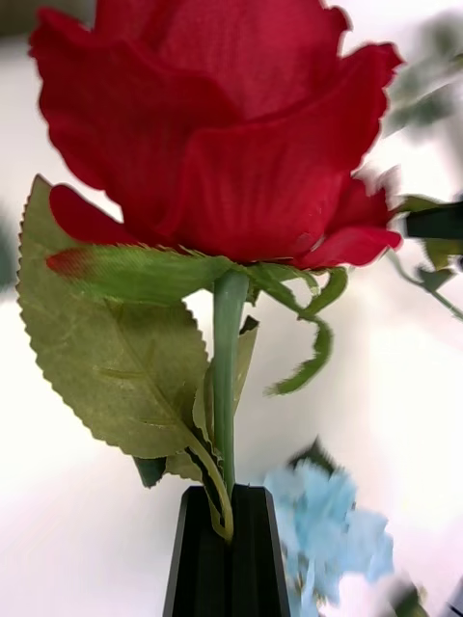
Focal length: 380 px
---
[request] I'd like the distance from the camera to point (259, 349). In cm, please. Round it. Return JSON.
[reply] {"estimate_cm": 37}
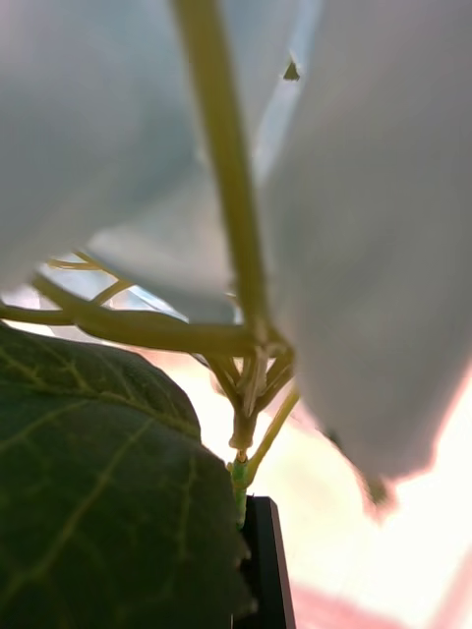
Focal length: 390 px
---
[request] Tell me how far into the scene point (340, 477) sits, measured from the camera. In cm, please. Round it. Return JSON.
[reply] {"estimate_cm": 27}
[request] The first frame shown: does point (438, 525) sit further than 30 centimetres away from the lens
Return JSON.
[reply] {"estimate": true}
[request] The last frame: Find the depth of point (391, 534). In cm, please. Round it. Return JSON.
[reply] {"estimate_cm": 27}
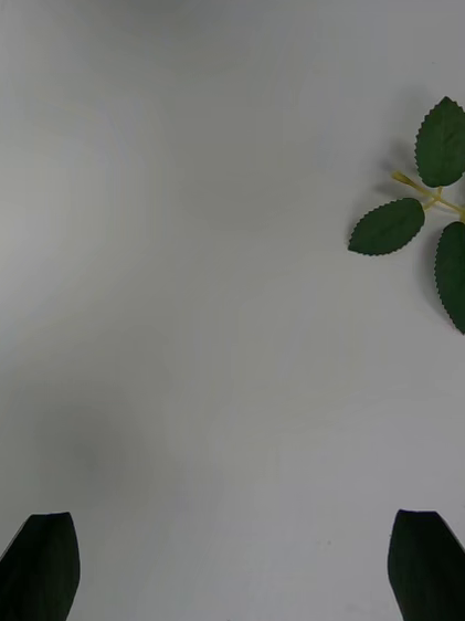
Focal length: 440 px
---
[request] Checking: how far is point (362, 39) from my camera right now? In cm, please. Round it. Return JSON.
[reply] {"estimate_cm": 27}
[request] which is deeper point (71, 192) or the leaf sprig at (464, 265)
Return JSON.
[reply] {"estimate": "point (71, 192)"}
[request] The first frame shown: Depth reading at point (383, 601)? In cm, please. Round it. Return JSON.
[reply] {"estimate_cm": 41}
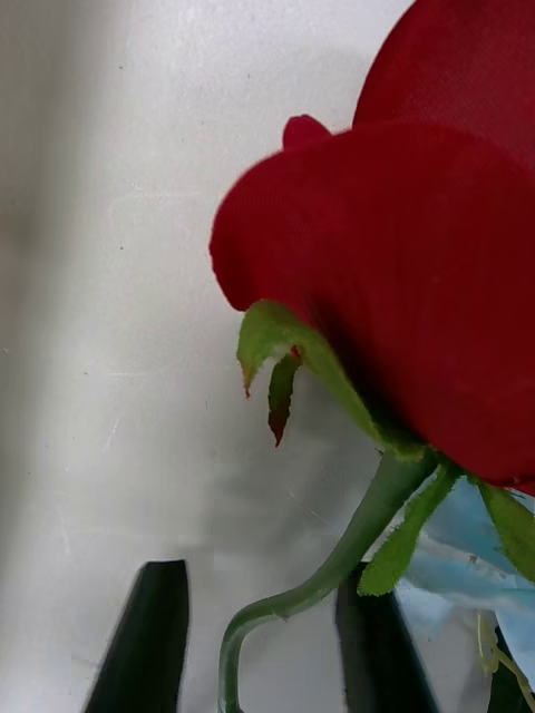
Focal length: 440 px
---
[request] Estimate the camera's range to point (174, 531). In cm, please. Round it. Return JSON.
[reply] {"estimate_cm": 12}
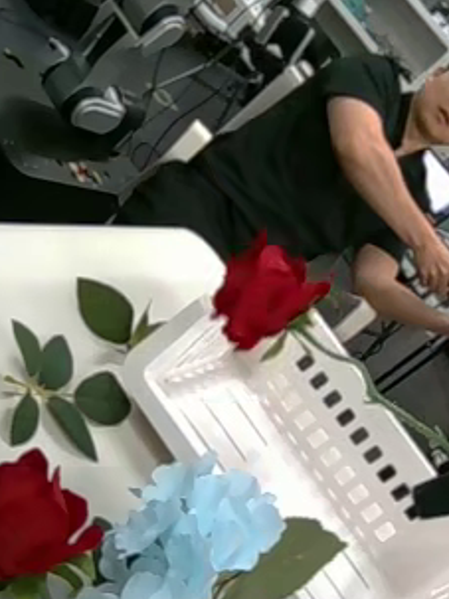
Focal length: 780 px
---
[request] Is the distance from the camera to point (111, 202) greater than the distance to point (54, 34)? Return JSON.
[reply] {"estimate": false}
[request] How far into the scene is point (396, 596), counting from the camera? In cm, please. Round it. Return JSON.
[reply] {"estimate_cm": 79}
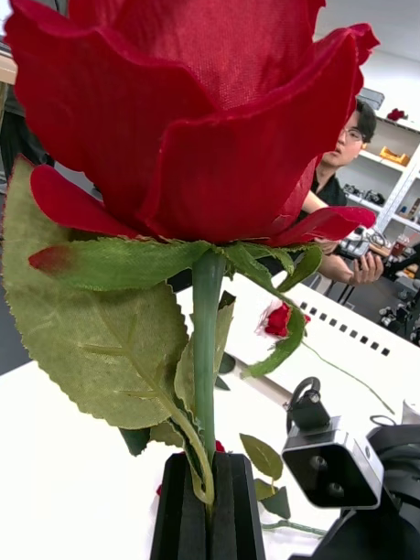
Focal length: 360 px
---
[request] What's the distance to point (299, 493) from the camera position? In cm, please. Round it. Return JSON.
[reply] {"estimate_cm": 46}
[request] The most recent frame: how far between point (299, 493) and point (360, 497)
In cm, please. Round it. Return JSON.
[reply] {"estimate_cm": 32}
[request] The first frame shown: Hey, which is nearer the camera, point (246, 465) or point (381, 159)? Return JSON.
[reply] {"estimate": "point (246, 465)"}
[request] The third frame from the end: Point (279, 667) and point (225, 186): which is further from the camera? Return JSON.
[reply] {"estimate": "point (279, 667)"}
